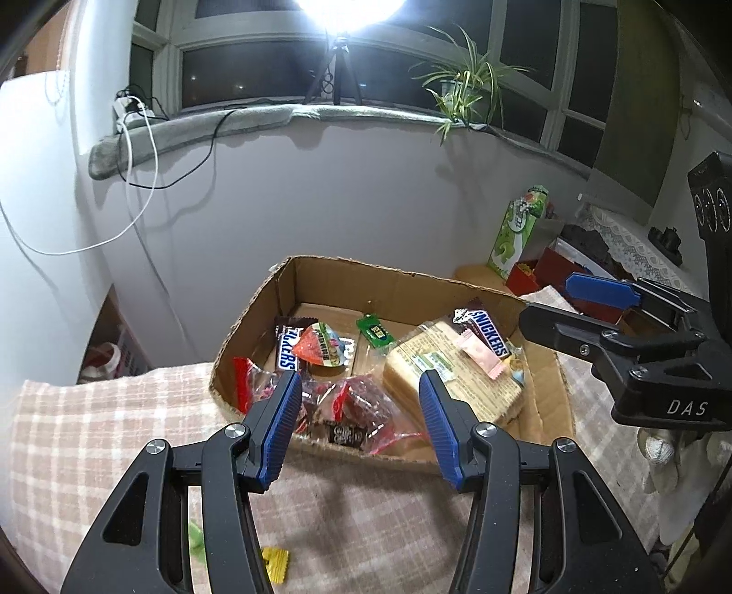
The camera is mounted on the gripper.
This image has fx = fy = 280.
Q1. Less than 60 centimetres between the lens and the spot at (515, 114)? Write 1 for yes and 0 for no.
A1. 0

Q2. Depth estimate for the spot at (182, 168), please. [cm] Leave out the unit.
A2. 40.4

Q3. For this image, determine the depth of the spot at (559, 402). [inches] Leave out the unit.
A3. 6.7

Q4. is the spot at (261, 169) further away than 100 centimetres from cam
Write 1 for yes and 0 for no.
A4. 0

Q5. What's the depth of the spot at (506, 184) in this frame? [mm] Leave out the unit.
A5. 685

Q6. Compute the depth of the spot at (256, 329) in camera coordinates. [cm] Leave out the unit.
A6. 21.9

